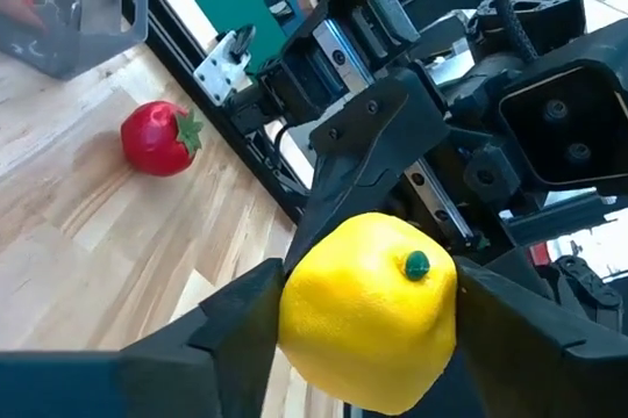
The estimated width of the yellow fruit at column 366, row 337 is 4.4 centimetres.
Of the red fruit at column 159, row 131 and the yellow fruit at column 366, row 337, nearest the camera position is the yellow fruit.
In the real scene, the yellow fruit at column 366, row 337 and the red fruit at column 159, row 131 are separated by 30.9 centimetres, point to point.
